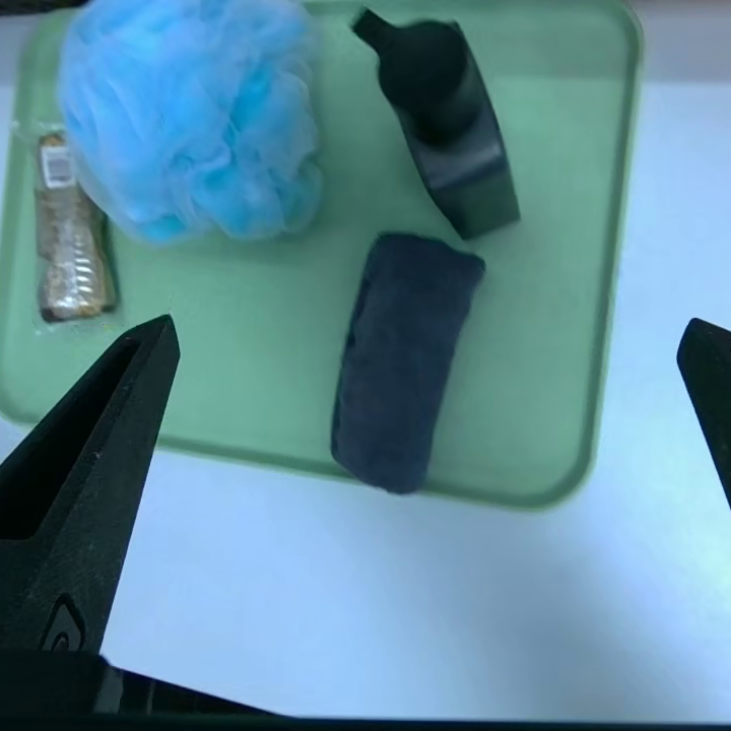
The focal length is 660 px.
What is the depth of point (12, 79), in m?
0.44
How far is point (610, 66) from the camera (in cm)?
33.5
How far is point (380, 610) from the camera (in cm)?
36.2
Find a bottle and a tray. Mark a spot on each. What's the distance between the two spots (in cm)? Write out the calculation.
Bottle: pixel (428, 74), depth ≈ 22.0 cm
Tray: pixel (257, 297), depth ≈ 38.7 cm
Gap across the image ≈ 10.3 cm
Depth gap = 38.7 − 22.0 = 16.7 cm
Total distance = √(gap across the image² + depth gap²) = √(10.3² + 16.7²) = 19.6 cm
